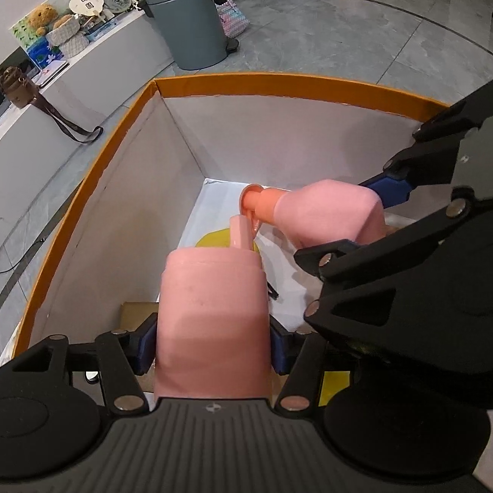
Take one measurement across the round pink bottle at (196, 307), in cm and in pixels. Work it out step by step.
True span ≈ 4.8 cm
Endpoints: (159, 307), (267, 307)
Apparent span = 267 − 159 = 108 px
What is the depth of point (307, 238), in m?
0.135
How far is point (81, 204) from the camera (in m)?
0.130
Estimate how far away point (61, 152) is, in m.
0.976
